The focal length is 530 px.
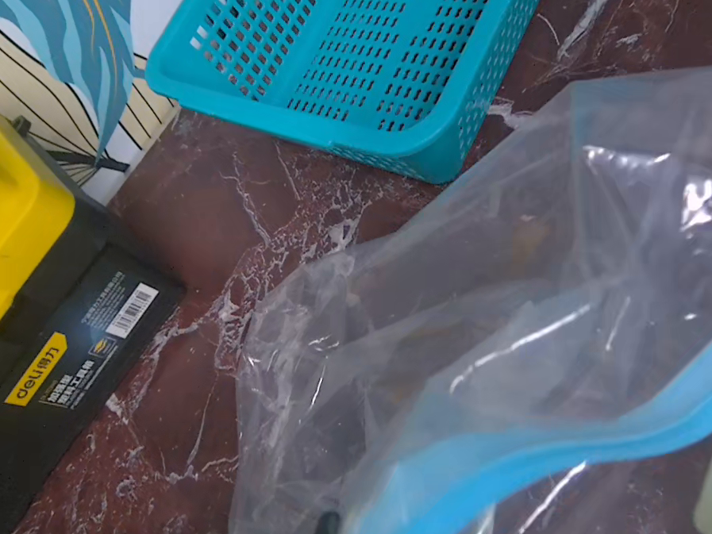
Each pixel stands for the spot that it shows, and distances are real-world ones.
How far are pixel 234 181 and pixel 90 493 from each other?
0.834ft

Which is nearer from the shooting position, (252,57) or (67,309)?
(67,309)

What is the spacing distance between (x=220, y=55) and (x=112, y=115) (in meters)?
0.176

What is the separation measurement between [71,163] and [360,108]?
30.8 cm

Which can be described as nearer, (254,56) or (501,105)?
(501,105)

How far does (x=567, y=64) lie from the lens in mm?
368

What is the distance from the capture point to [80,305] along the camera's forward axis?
368mm

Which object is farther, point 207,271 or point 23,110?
point 23,110

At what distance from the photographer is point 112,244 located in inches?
14.27

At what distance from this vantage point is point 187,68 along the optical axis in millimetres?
409

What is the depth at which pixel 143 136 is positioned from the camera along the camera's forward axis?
1.856 ft

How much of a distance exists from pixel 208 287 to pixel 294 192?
0.100 meters

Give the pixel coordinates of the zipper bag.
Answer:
(617, 250)

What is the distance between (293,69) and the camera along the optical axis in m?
0.474

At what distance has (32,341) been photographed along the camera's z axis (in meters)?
0.351

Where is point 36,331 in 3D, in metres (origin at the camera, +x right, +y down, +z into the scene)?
(-0.210, 0.038, 0.349)

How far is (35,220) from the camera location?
30.6cm

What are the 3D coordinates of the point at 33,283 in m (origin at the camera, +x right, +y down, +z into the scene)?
(-0.199, 0.009, 0.326)
